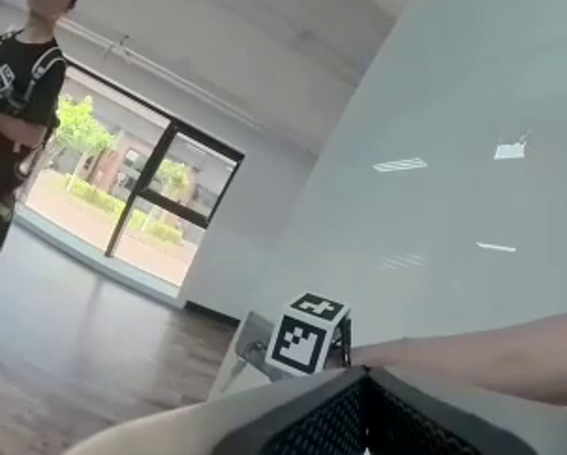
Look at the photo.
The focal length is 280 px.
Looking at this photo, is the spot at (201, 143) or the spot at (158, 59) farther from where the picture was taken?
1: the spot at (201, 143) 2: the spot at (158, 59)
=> 1
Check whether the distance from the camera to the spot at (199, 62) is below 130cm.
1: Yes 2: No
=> 2
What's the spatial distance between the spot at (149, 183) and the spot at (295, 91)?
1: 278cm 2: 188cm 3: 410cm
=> 2
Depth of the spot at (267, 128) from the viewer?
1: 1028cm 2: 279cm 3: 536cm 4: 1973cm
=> 2
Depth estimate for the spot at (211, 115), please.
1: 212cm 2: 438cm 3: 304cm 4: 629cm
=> 3
